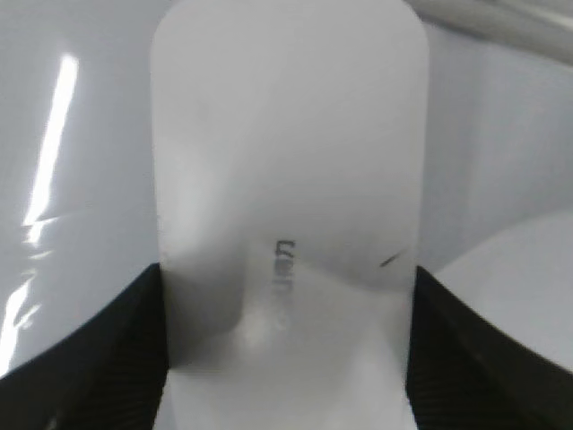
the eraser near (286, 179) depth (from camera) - 9.4 cm
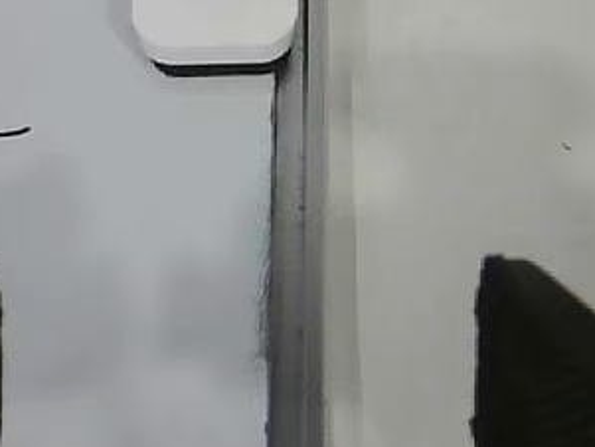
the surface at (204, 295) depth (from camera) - 31.7 cm
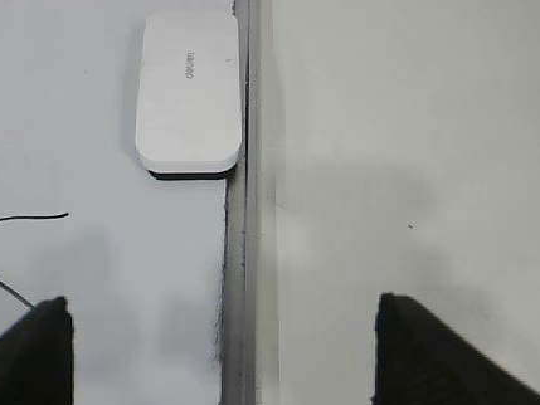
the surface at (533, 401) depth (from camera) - 8.4 cm
